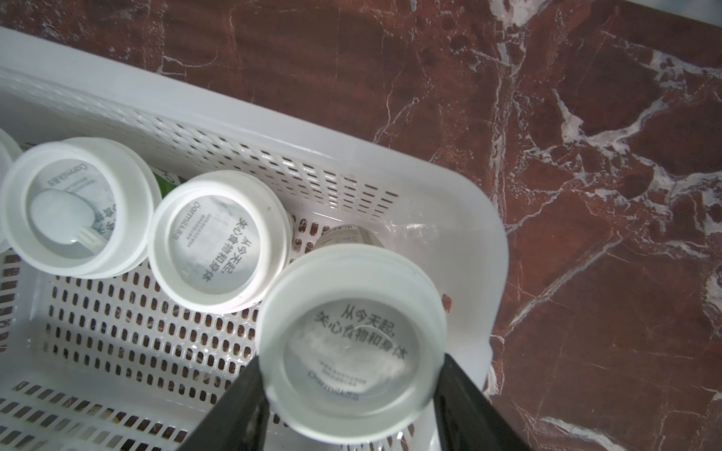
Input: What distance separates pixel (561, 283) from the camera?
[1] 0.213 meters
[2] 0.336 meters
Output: 1
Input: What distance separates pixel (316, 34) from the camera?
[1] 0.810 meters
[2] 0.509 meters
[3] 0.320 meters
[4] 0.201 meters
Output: 4
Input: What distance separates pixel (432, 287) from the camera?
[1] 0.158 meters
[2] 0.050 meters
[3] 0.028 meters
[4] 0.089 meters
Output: 4
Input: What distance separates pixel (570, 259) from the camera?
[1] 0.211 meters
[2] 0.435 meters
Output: 1
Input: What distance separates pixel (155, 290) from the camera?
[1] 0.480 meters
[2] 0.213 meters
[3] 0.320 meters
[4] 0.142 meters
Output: 2
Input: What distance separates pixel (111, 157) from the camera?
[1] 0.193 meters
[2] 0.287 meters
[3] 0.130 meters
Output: 3
